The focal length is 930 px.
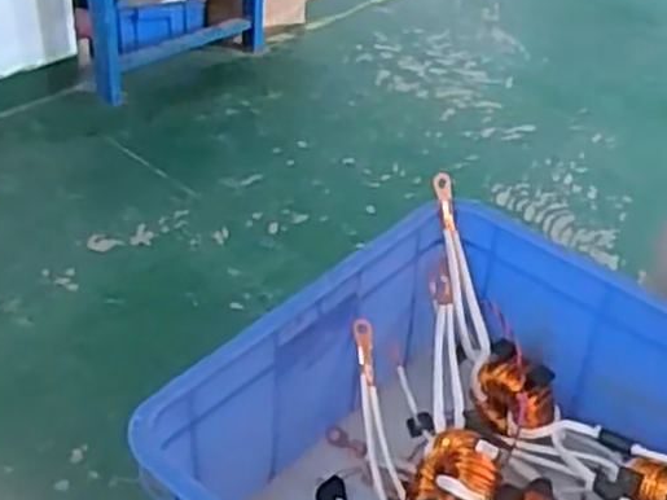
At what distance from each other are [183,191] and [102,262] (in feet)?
1.204

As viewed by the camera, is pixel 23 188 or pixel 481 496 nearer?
pixel 481 496

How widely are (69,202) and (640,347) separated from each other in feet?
6.616

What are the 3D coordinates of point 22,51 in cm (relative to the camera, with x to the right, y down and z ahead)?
(-92.3, -59.0, 274.6)

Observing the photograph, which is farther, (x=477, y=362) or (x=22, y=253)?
(x=22, y=253)

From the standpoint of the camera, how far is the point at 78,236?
2.415 m

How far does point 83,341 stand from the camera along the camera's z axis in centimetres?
210.3

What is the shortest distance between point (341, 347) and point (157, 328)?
4.436ft

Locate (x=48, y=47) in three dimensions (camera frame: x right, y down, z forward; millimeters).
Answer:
(-854, -607, 2771)

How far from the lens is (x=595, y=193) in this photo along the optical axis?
269.6 cm

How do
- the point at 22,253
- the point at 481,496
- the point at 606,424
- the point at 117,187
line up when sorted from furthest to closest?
the point at 117,187 → the point at 22,253 → the point at 606,424 → the point at 481,496

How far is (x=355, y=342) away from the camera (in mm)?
857

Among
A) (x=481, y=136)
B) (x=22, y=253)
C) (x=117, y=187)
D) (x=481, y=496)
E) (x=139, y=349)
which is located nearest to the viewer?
(x=481, y=496)

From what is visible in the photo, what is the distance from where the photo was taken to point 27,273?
231.2 centimetres

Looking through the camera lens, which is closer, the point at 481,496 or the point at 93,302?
the point at 481,496

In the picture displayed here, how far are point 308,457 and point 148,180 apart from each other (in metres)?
1.886

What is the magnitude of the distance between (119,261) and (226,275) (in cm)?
27.7

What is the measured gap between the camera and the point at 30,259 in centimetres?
234.7

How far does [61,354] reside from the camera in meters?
2.083

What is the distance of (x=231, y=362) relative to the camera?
74.6 cm

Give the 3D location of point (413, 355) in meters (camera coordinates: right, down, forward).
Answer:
(0.084, 0.111, 0.972)

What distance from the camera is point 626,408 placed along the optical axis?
849mm

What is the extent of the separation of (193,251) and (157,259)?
0.312 feet
